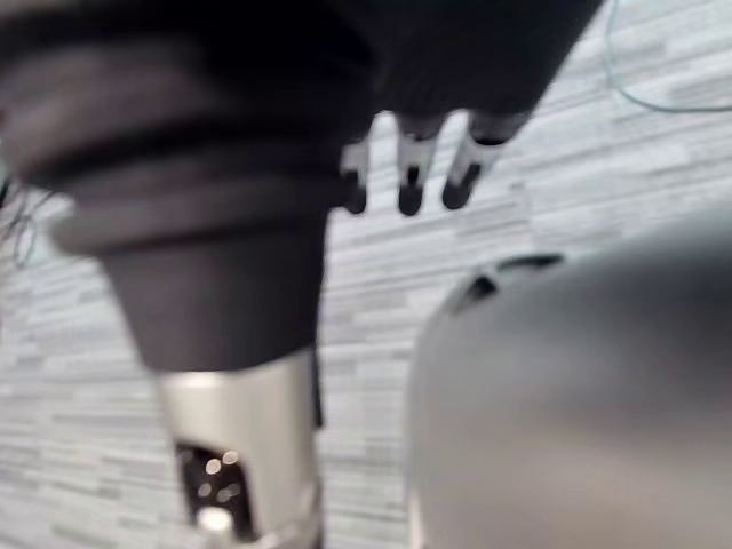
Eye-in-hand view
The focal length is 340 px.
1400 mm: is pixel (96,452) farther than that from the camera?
No.
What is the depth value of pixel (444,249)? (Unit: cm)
From where the picture was taken, pixel (444,249) is about 62.1 cm away.
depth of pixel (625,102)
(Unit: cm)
The distance from the camera to pixel (625,102) is 53.6 cm.
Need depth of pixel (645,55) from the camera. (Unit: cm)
The camera is separated from pixel (645,55) by 53.9 cm.
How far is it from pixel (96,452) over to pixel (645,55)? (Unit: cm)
Going straight from pixel (96,452) to pixel (645,55) covers 157.9 cm.
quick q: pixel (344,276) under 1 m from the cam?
Yes.
